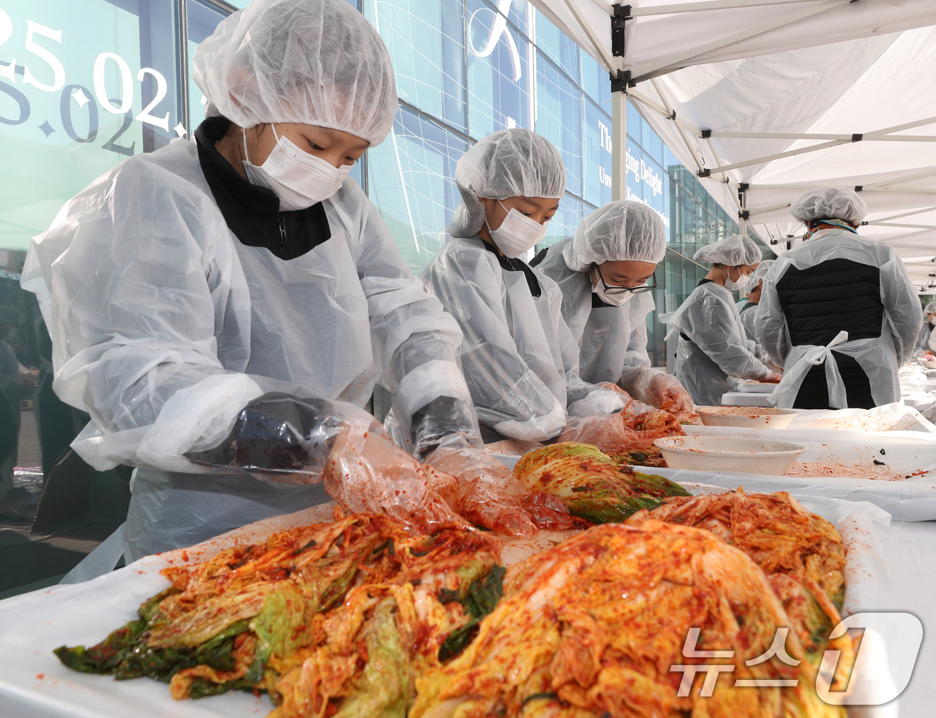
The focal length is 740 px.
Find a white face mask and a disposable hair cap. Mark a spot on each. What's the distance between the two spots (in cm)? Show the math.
White face mask: pixel (295, 175), depth ≈ 95.9 cm
Disposable hair cap: pixel (505, 174), depth ≈ 139.9 cm
Difference in the image plane ≈ 31.4 cm
Depth difference = 139.9 − 95.9 = 44.0 cm
Distance = √(difference in the image plane² + depth difference²) = √(31.4² + 44.0²) = 54.1 cm
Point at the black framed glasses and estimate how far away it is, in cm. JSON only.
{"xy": [625, 288], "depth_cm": 177.3}
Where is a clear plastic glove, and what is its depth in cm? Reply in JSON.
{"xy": [332, 458], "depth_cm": 77.5}
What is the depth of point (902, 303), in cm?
207.3
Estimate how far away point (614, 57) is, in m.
2.210
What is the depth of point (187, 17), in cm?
160.8
